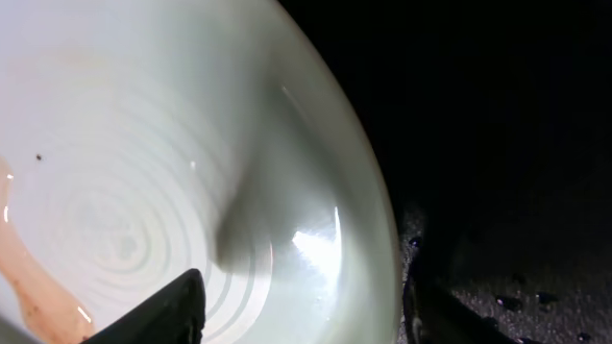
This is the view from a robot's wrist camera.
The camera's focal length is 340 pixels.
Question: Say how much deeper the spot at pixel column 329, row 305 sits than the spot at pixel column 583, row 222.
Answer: 0.8 inches

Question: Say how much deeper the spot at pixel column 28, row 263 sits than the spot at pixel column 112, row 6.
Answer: 1.7 inches

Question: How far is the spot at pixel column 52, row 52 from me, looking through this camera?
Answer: 3.6 inches

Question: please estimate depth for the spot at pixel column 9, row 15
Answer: 3.5 inches

